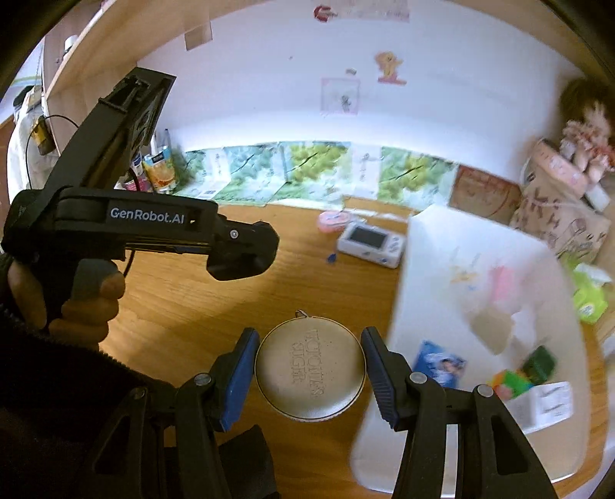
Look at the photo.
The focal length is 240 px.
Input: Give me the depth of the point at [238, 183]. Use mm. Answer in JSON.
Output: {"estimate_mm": 541}
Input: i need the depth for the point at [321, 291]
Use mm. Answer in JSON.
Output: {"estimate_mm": 303}
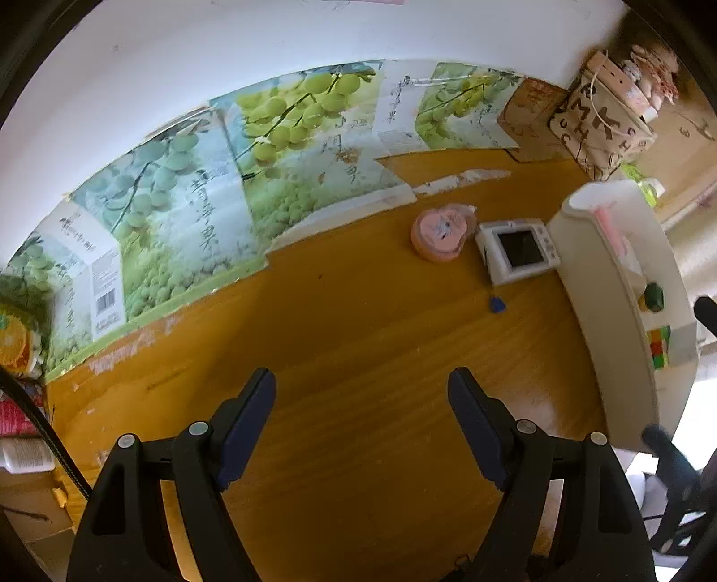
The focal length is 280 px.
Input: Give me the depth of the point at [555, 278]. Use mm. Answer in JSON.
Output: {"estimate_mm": 245}
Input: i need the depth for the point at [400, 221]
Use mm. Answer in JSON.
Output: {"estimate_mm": 244}
